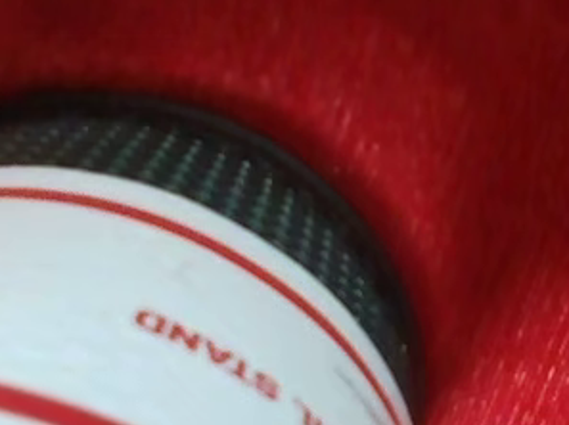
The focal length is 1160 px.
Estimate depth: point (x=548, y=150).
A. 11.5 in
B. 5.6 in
B
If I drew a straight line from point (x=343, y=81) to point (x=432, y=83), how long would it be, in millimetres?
11 mm
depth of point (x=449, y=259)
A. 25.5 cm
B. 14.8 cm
B
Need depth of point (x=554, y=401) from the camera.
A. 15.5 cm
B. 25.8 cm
A
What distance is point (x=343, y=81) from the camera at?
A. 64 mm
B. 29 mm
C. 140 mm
C
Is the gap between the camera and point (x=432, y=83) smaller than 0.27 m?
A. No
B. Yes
B
